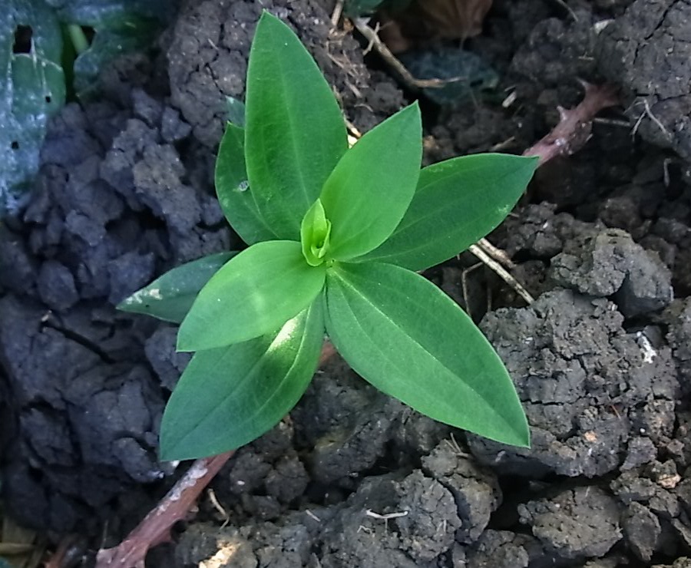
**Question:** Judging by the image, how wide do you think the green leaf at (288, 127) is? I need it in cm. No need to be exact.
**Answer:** About 2 centimeters

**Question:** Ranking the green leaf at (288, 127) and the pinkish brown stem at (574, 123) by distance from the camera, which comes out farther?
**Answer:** The pinkish brown stem

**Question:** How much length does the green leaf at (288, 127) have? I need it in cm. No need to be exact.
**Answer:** About 5 centimeters

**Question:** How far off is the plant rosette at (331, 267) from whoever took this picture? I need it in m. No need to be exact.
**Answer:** About 0.25 meters

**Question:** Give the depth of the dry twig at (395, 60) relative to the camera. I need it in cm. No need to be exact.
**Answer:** About 32 centimeters

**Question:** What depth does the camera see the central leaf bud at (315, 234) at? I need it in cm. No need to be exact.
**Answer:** About 24 centimeters

